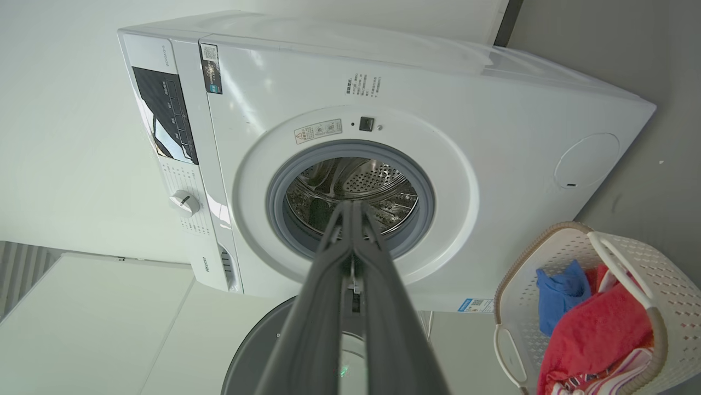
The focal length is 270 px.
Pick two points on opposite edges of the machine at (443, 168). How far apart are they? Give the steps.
Actual span ~ 81.0 cm
Endpoints: (152, 146), (603, 181)
Span in the image = sqrt((603 - 152)**2 + (181 - 146)**2) = 452 px
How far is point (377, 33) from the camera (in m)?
0.659
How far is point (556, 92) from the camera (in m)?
0.387
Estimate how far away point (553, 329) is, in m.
0.416
